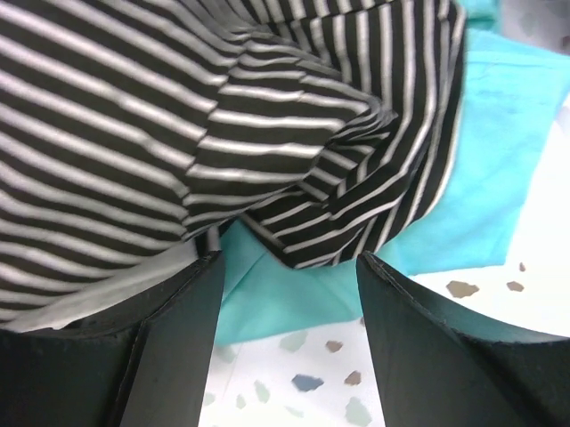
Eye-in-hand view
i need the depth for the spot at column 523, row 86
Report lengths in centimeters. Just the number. 16.2
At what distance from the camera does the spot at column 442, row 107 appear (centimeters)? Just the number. 16.1
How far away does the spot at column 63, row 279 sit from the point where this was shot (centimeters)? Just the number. 12.6
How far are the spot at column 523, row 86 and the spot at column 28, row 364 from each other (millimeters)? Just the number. 202
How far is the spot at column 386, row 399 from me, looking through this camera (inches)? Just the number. 4.2
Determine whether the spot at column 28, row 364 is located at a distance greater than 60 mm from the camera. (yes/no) no
